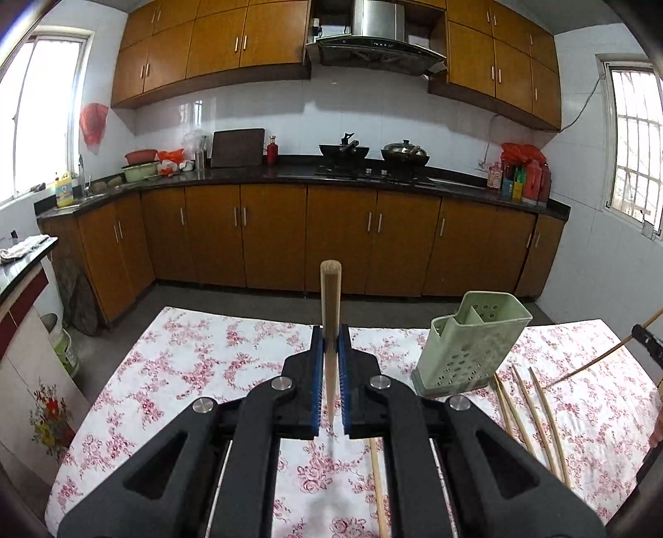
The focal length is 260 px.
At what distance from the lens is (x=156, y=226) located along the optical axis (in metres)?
1.364

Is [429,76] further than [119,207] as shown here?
Yes

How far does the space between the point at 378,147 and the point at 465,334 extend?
1.722 metres

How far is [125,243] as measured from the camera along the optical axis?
3.862ft

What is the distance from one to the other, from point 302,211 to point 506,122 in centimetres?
186.7

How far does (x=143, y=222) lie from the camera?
4.396 feet

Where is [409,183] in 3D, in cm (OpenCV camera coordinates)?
(43.6, -47.3, 132.2)

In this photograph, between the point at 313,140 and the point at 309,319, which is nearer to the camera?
the point at 309,319

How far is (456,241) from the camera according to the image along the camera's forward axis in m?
1.397

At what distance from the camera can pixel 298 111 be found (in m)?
1.563

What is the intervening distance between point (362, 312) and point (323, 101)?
57.90 inches

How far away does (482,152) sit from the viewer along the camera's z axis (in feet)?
5.336

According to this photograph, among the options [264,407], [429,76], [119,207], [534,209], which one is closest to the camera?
[264,407]

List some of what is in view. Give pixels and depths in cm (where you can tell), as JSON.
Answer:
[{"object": "pale green perforated utensil holder", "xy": [468, 347], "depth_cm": 25.7}, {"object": "wooden chopstick", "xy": [329, 305]}]

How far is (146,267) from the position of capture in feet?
4.662

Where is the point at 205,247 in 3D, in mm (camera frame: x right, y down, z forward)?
(-769, -133, 1433)

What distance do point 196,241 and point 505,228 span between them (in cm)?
194.7

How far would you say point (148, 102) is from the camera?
1382 millimetres
